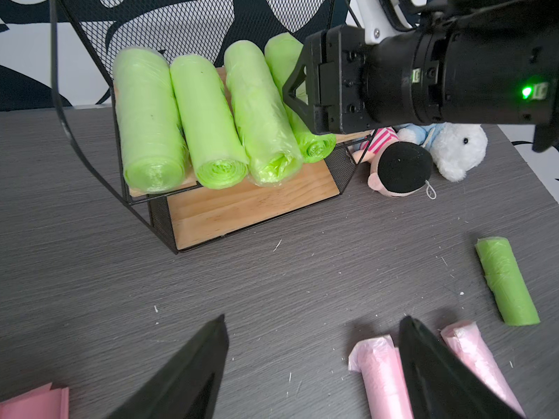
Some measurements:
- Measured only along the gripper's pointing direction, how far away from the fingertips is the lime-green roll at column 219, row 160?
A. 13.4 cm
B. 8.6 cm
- A
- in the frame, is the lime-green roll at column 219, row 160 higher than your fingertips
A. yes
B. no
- A
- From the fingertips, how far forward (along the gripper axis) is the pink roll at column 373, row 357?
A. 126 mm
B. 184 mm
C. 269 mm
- A
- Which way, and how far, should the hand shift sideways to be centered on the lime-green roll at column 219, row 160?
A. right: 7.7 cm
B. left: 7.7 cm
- B
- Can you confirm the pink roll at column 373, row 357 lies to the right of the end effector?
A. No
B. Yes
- B
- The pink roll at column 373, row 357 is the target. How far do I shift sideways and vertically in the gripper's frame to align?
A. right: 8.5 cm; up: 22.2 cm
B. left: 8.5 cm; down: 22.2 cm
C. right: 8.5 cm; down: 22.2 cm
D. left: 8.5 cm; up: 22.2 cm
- C
